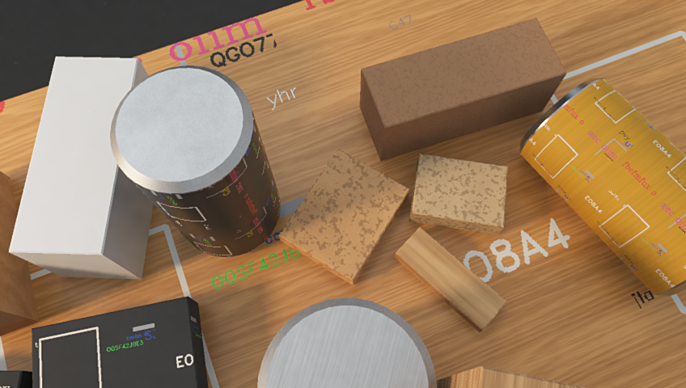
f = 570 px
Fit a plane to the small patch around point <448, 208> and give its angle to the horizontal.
approx. 0 deg
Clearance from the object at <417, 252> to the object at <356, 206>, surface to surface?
approx. 1.3 cm
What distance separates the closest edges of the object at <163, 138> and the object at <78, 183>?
approx. 1.8 cm
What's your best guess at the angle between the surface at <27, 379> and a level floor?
approx. 90 deg
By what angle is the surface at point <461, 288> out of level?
approx. 0 deg
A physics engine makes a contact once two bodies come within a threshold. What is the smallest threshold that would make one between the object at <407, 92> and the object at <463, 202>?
approx. 0.9 cm
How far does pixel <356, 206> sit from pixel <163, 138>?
approx. 13.9 cm
